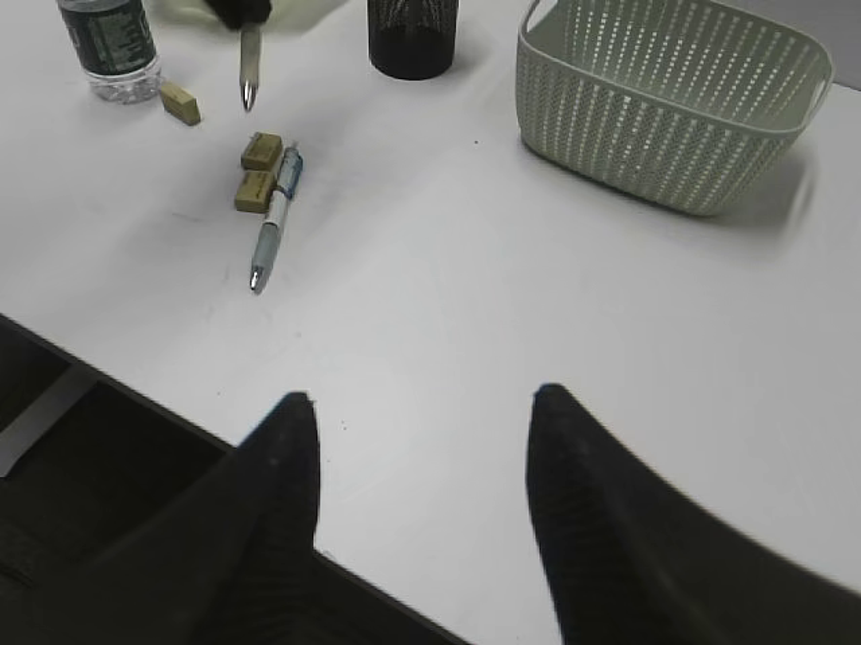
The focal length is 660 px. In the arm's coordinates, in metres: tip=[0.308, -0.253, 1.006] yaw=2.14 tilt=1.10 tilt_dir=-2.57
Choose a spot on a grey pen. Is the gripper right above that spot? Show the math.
Grey pen: pixel (291, 168)
Going straight down, the gripper lands: below the picture
Error right in the picture ~ -0.096 m
Error up in the picture ~ 0.329 m
Picture right, in the arm's axes = (cos(yaw), sin(yaw)) = (cos(2.14), sin(2.14)) = (-0.539, 0.842)
Picture up, in the arm's axes = (-sin(yaw), cos(yaw)) = (-0.842, -0.539)
Move = error right * picture right + error up * picture up = -0.096 * (-0.539, 0.842) + 0.329 * (-0.842, -0.539) = (-0.225, -0.258) m
New position = tip + move = (0.308, -0.253) + (-0.225, -0.258) = (0.083, -0.511) m
Length of the move = sqrt((-0.225)**2 + (-0.258)**2) = 0.342 m
Lined up (within 0.02 m)? 0.342 >= 0.02, so no
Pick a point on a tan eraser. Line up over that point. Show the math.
Tan eraser: pixel (261, 155)
Going straight down, the gripper lands: below the picture
Error right in the picture ~ -0.117 m
Error up in the picture ~ 0.335 m
Picture right, in the arm's axes = (cos(yaw), sin(yaw)) = (cos(2.14), sin(2.14)) = (-0.539, 0.842)
Picture up, in the arm's axes = (-sin(yaw), cos(yaw)) = (-0.842, -0.539)
Move = error right * picture right + error up * picture up = -0.117 * (-0.539, 0.842) + 0.335 * (-0.842, -0.539) = (-0.219, -0.279) m
New position = tip + move = (0.308, -0.253) + (-0.219, -0.279) = (0.089, -0.532) m
Length of the move = sqrt((-0.219)**2 + (-0.279)**2) = 0.355 m
Lined up before moving (within 0.02 m)? 0.355 >= 0.02, so no
